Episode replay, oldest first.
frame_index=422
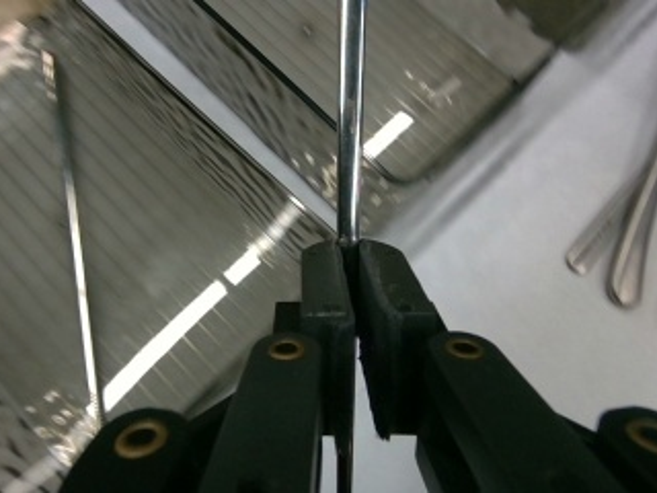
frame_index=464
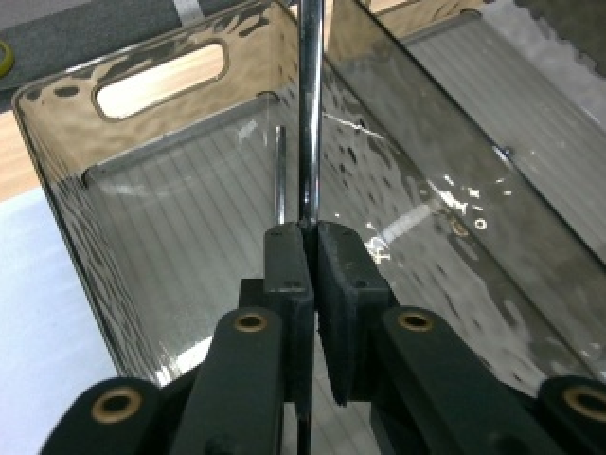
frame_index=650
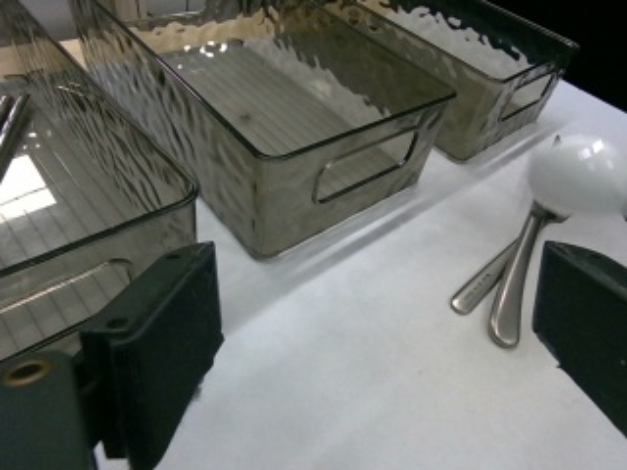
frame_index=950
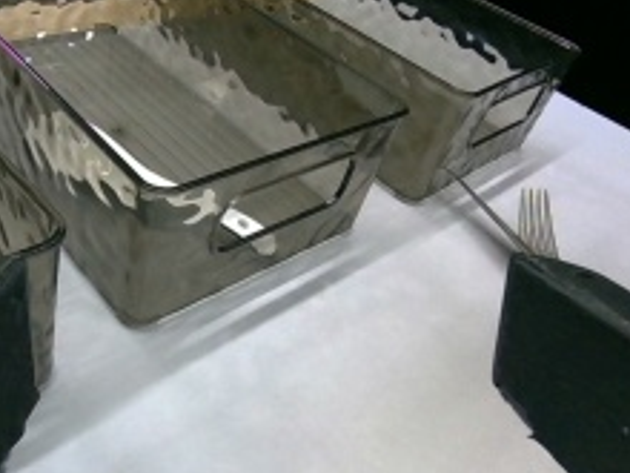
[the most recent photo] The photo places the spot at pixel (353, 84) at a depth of 32.4 centimeters.
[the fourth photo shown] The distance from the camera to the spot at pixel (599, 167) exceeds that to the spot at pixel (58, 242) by 31.6 centimeters.
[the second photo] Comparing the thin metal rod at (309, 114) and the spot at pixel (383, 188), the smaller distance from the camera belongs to the thin metal rod at (309, 114).
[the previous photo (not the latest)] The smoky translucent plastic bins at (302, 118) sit 35.9 centimeters from the camera.
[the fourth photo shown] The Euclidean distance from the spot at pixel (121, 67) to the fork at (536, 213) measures 29.0 centimeters.
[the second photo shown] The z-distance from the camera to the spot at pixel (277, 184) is 26.4 centimeters.
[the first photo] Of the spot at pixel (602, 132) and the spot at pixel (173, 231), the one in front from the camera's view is the spot at pixel (173, 231).
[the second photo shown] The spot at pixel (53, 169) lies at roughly 19.8 centimeters from the camera.
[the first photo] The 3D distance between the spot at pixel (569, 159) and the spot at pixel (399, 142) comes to 10.7 centimeters.
